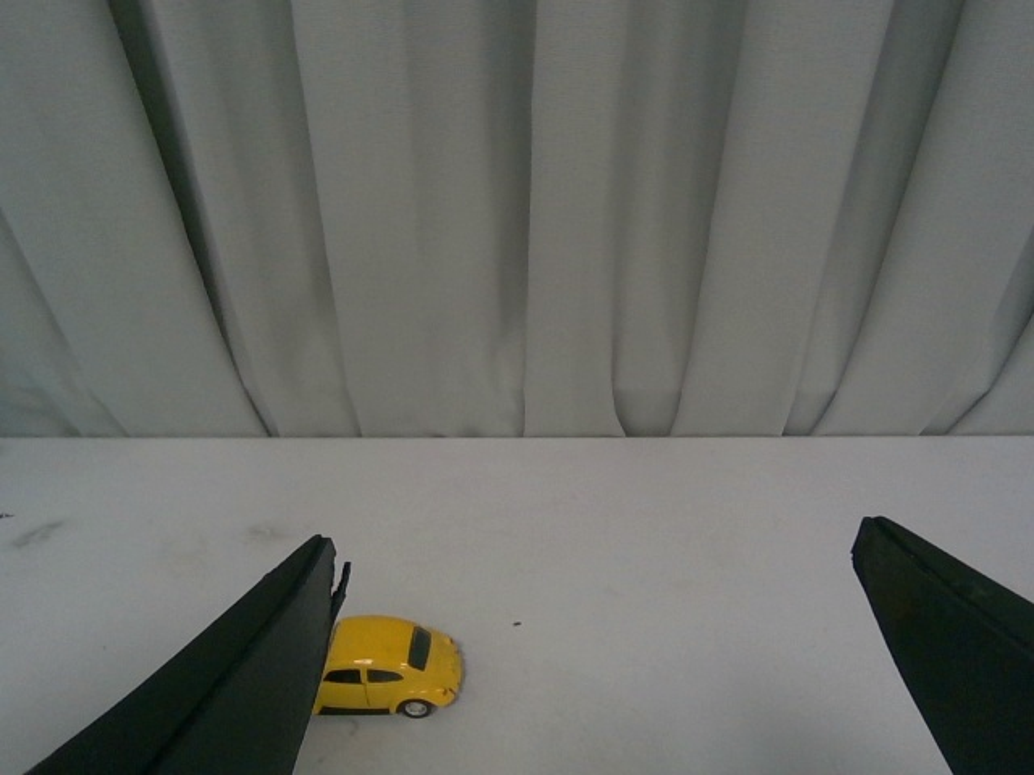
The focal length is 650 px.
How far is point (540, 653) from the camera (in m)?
0.392
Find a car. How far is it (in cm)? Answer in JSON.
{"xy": [396, 666], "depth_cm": 32.9}
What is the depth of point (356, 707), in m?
0.352
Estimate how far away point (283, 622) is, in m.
0.081
